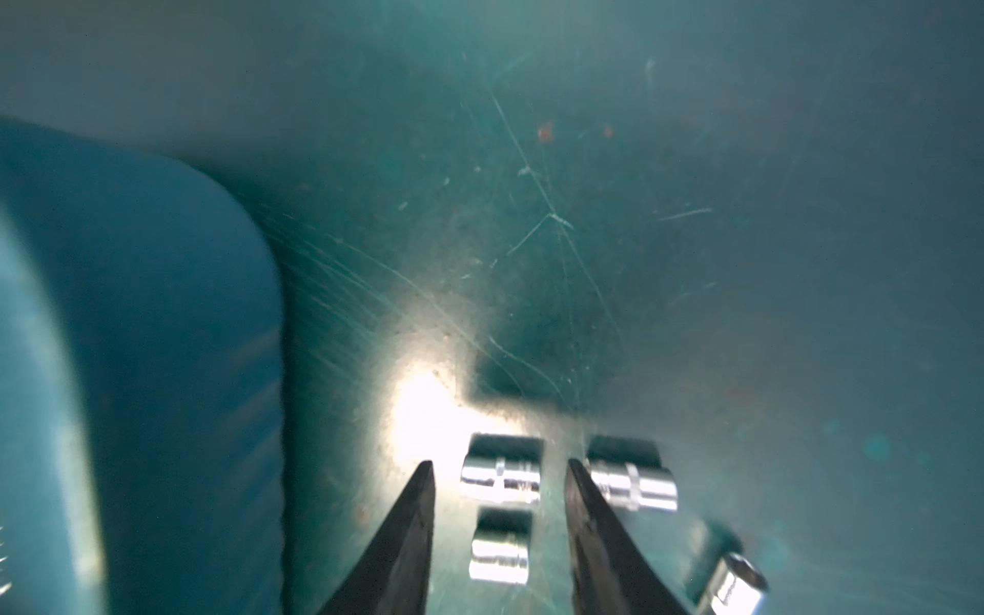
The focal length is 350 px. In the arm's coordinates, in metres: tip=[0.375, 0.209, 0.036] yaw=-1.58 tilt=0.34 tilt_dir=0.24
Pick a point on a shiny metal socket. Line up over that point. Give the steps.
Shiny metal socket: pixel (736, 590)
Where the gripper would land: (497, 453)
Error right in the image: about 0.077 m
Error up in the image: about -0.037 m
Image right, in the arm's axes = (cos(yaw), sin(yaw)) = (cos(-1.58), sin(-1.58)) = (-0.009, -1.000)
Image up, in the arm's axes = (-sin(yaw), cos(yaw)) = (1.000, -0.009)
Move = error right * image right + error up * image up = 0.077 * (-0.009, -1.000) + (-0.037) * (1.000, -0.009) = (-0.038, -0.077) m
Target = tip + move = (0.375, 0.209) + (-0.038, -0.077) = (0.337, 0.132) m
Length of the move = sqrt((-0.038)^2 + (-0.077)^2) = 0.086 m
Lined up already (within 0.02 m)? 0.086 >= 0.02, so no
